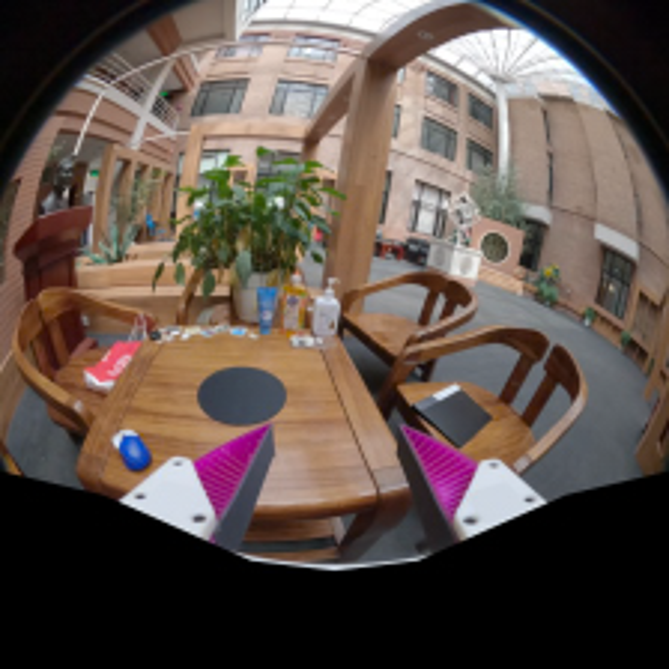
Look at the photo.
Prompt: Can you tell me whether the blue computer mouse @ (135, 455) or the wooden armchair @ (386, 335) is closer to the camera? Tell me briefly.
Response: That's the blue computer mouse.

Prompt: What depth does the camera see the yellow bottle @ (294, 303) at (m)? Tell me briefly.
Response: That's 0.838 m.

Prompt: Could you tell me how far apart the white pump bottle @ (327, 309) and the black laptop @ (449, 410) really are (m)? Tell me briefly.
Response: About 0.568 m.

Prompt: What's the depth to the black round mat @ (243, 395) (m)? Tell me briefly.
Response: Maybe 0.567 m.

